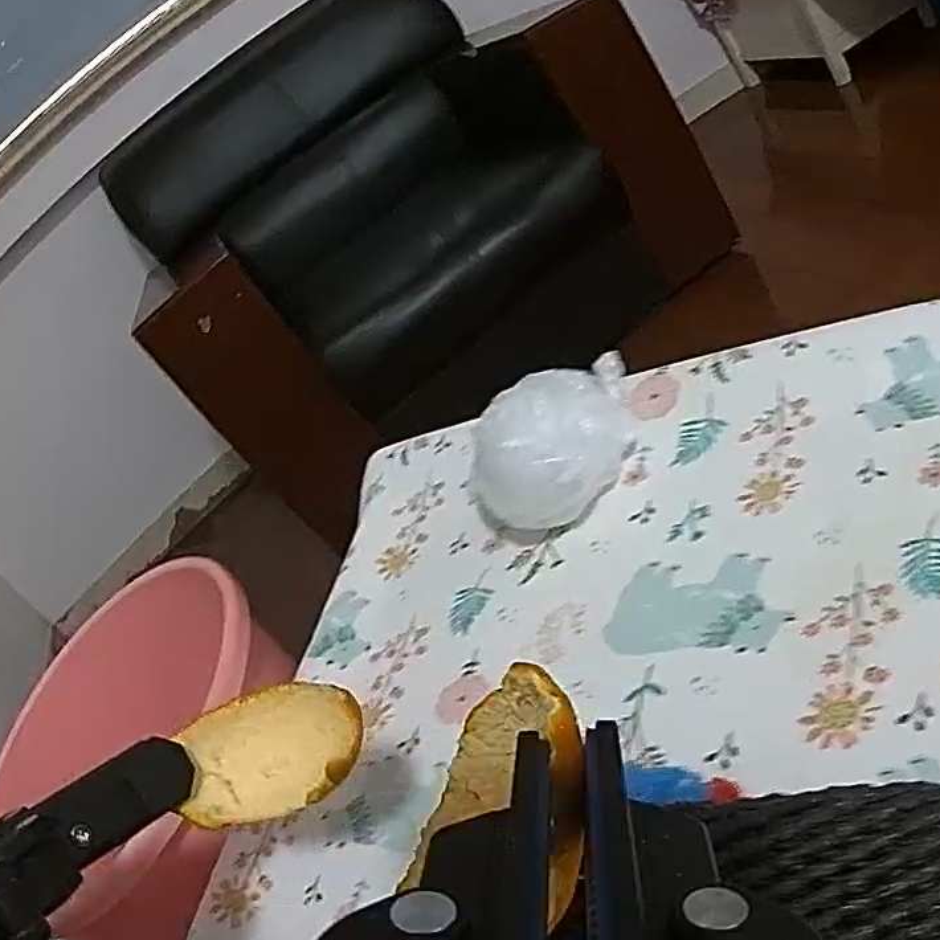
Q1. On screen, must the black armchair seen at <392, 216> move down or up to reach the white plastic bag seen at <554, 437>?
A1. down

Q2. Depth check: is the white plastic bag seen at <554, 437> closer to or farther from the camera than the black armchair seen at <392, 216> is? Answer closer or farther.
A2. closer

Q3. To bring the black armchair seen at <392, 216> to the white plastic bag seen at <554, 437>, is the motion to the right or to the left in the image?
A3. right

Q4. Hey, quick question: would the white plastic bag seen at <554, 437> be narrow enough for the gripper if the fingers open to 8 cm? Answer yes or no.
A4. Yes.

